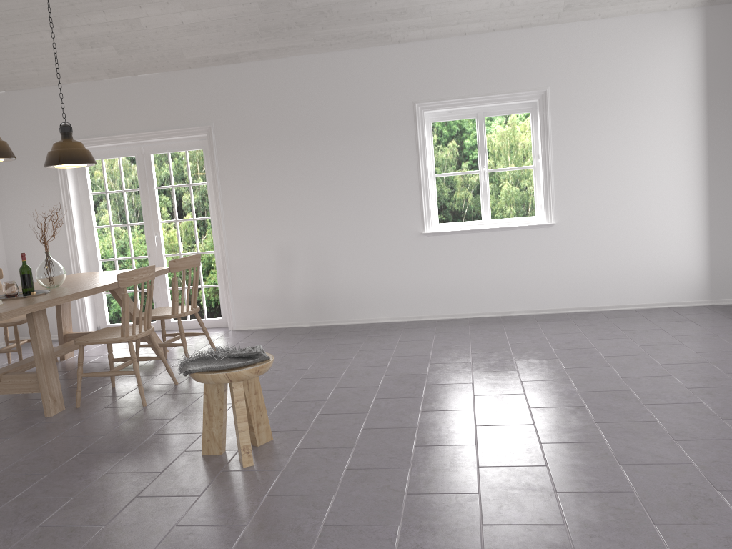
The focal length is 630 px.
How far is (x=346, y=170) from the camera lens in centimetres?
616

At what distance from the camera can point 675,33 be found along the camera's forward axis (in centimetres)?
557

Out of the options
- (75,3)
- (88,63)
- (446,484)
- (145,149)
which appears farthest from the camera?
(145,149)

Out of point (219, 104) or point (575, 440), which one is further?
point (219, 104)

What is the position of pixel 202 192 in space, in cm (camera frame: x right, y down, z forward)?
(-171, -85, 662)

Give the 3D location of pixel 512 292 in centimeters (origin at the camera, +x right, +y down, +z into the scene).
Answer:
(141, 17, 607)

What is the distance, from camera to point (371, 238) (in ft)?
20.4

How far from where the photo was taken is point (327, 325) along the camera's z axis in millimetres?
6370

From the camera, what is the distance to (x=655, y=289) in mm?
5878

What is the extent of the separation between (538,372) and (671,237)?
8.22 feet

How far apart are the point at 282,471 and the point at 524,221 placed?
13.0 ft

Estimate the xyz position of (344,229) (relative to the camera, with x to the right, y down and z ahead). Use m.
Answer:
(-0.21, -0.44, 6.24)

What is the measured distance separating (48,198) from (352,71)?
3.45 metres

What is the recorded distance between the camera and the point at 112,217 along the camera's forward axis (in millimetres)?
6806

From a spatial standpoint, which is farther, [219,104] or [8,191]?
[8,191]

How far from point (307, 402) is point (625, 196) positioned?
3.63 meters

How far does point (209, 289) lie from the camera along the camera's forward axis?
6753 mm

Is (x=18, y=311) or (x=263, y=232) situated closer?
(x=18, y=311)

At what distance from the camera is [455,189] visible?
6235 millimetres

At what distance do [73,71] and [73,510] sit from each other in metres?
4.93

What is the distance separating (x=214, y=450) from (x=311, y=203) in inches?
134

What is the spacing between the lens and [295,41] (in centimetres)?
592

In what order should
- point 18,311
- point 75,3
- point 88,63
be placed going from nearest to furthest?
point 18,311
point 75,3
point 88,63
